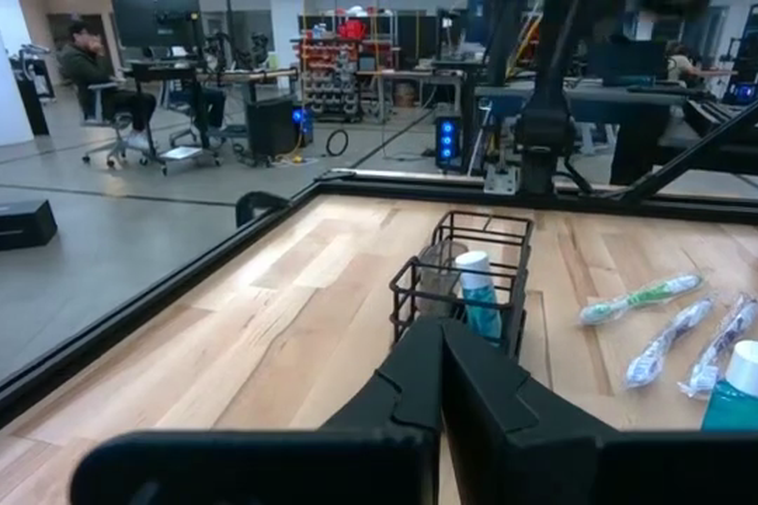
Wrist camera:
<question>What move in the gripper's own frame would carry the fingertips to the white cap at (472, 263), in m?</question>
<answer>Right by 0.049m, then down by 0.071m, then forward by 0.241m.</answer>
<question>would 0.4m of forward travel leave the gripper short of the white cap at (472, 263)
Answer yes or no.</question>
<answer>No.</answer>
